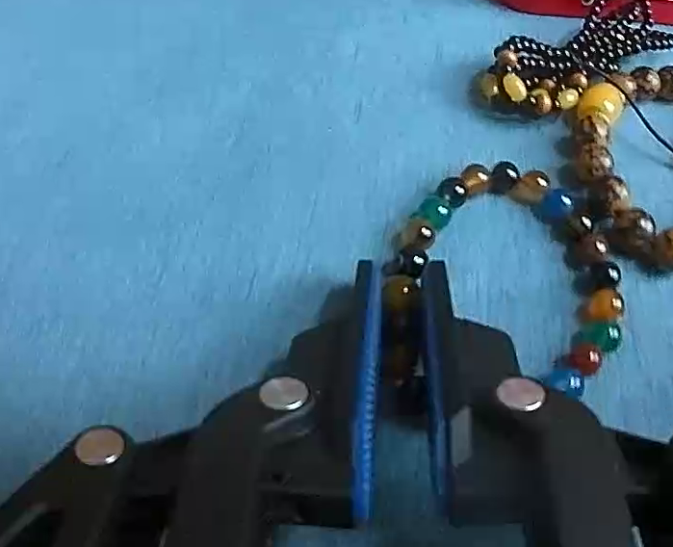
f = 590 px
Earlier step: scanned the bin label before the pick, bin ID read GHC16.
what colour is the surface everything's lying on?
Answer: light blue
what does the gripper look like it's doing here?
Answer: grasping a multicoloured bead bracelet
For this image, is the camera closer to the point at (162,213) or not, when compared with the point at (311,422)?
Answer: No.
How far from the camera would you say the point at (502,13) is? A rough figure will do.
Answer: 189 millimetres.
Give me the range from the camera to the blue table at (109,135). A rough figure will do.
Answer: 158 millimetres.
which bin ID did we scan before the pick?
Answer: GHC16
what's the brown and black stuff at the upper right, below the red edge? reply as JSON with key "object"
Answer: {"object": "strings of beads"}
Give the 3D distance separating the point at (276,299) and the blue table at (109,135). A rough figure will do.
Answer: 74 millimetres.
